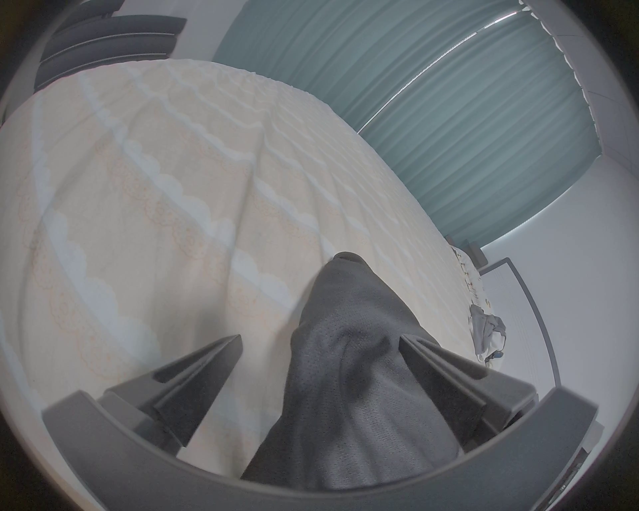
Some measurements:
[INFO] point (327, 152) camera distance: 0.319 m
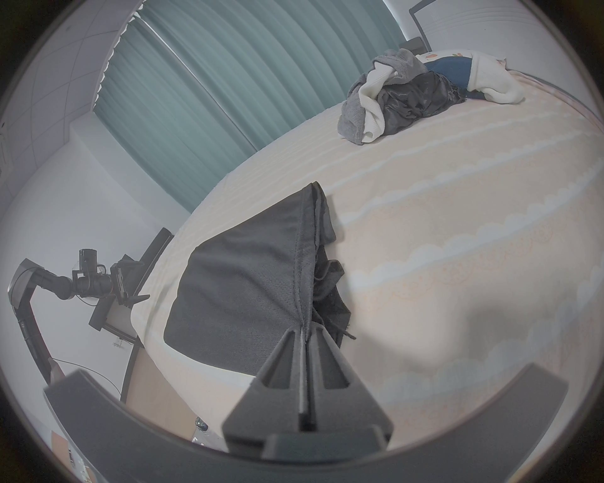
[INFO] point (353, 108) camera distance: 0.246 m
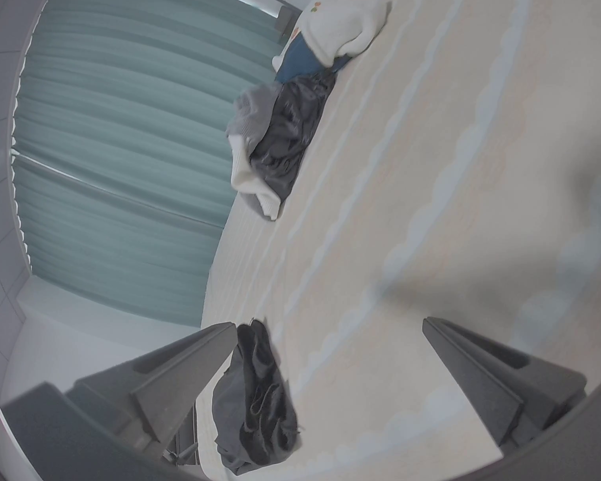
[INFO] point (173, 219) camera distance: 1.660 m
